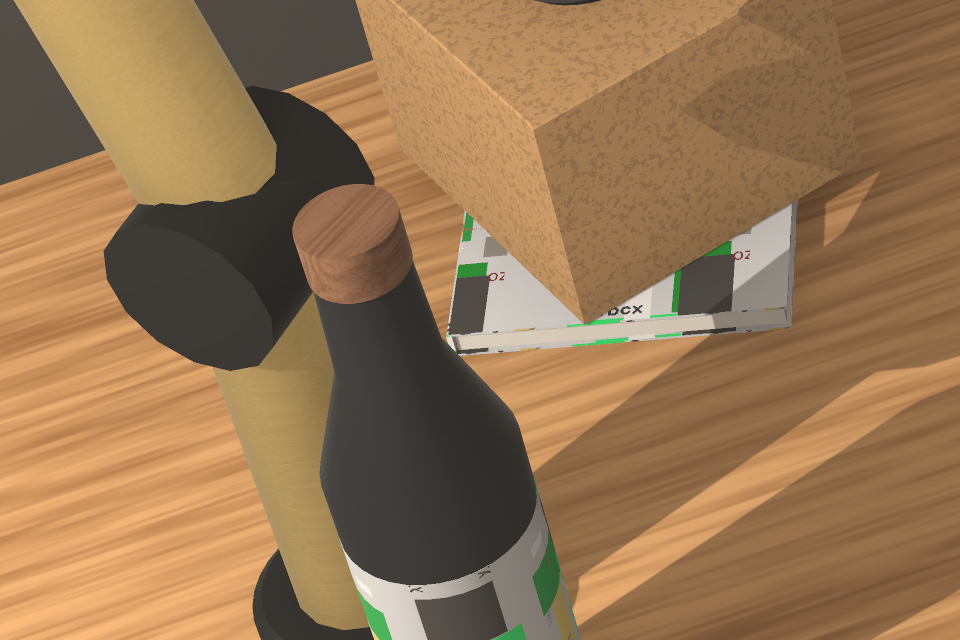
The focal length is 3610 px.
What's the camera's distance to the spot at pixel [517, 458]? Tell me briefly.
1039 millimeters.
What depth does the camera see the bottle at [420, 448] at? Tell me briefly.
Roughly 1018 millimeters from the viewpoint.
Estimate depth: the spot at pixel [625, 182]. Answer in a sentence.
The depth is 1235 millimeters.
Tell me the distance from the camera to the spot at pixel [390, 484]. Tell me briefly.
Approximately 1023 millimeters.
